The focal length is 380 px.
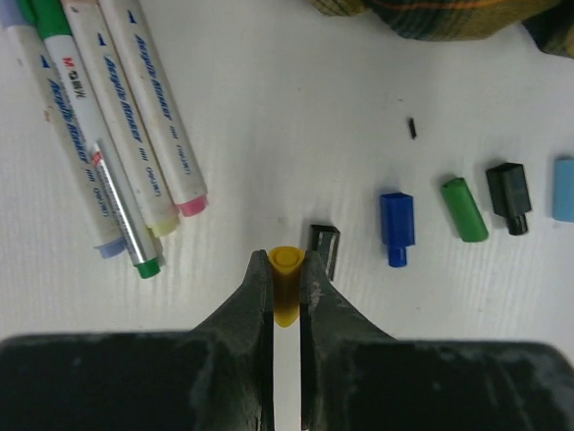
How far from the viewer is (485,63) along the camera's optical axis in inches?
6.59

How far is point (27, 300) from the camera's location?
17.1cm

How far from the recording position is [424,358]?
33 mm

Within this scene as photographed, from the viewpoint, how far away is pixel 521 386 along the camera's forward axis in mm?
31

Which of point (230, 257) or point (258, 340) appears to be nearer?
point (258, 340)

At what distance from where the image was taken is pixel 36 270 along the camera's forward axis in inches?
6.61

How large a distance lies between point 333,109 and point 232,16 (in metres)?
0.056

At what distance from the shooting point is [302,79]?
0.530 feet

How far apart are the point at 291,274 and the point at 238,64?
0.090m

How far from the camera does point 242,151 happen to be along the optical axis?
0.166 metres

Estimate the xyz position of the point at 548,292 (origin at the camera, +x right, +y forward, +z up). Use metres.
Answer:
(0.137, 0.196, -0.040)

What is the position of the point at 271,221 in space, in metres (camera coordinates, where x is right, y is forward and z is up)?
(-0.007, 0.174, -0.003)

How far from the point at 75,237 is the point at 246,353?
139 mm

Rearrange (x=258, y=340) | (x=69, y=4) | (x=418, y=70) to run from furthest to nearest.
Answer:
1. (x=418, y=70)
2. (x=69, y=4)
3. (x=258, y=340)

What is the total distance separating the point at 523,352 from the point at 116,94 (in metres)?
0.155

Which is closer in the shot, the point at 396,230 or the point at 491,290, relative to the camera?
the point at 396,230

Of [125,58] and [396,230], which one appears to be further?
[396,230]

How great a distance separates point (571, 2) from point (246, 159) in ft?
0.450

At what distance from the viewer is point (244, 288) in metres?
0.107

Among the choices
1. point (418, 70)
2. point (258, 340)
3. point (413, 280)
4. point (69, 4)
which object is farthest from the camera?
point (413, 280)

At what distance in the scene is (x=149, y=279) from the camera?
6.84 inches

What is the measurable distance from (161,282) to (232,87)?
0.091 metres

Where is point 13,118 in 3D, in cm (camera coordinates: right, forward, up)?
(-11.0, 15.4, 3.9)
